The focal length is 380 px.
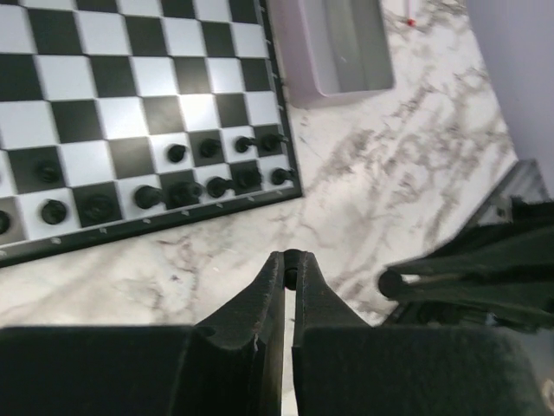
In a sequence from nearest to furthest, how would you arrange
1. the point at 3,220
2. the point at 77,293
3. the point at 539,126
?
1. the point at 3,220
2. the point at 77,293
3. the point at 539,126

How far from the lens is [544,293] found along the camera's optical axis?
169mm

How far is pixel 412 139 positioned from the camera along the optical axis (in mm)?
502

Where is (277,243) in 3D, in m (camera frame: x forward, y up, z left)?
(0.394, -0.037, -0.001)

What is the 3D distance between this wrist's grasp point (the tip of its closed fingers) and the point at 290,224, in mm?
254

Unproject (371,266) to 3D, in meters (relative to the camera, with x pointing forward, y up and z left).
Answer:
(0.459, -0.073, -0.119)

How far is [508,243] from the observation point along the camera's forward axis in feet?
0.588

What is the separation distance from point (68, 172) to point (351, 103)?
0.964 feet

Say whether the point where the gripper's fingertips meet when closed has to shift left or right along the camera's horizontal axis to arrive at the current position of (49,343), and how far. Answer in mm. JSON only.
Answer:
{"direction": "left", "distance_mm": 27}

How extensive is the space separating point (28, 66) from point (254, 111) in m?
0.176

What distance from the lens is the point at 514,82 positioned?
609 mm

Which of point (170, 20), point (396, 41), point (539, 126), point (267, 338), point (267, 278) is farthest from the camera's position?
point (539, 126)

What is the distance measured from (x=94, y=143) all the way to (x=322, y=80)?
0.246 meters

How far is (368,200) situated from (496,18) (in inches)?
15.82

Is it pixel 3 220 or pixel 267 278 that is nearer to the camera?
pixel 267 278

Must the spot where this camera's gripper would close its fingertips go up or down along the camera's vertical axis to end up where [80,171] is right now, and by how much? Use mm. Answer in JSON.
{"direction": "up", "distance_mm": 48}

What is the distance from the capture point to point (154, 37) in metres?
0.321

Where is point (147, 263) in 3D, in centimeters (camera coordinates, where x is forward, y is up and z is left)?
(33.1, -4.8, 11.0)

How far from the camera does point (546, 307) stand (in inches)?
6.67

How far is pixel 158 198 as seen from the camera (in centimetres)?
31.6

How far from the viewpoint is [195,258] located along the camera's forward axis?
351 mm

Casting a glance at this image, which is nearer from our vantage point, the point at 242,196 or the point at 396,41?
the point at 242,196

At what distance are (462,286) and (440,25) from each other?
49.2cm

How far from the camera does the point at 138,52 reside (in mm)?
315

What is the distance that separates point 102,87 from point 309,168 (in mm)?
211

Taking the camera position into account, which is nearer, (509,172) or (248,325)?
(248,325)

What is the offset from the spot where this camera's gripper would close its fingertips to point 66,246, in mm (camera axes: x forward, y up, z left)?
(139, -8, 160)
